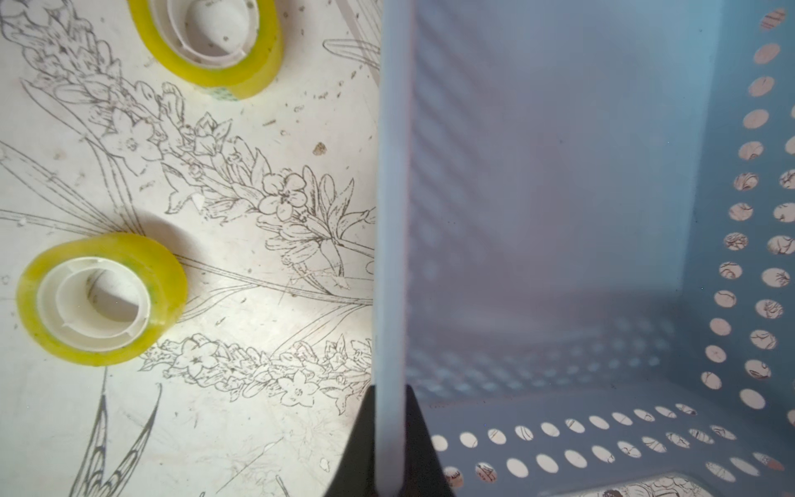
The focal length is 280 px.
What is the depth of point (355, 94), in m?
0.132
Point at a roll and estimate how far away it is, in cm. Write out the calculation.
Pixel: (89, 337)
Edge pixels: (90, 238), (117, 363)
Apparent size = √((117 - 90)² + (363 - 238)²) = 128 px
Physical size ≈ 4.8 cm
Depth = focal length × physical size / apparent size = 280 × 4.8 / 128 = 10.5 cm
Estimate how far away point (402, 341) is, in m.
0.062
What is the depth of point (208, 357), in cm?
13.8
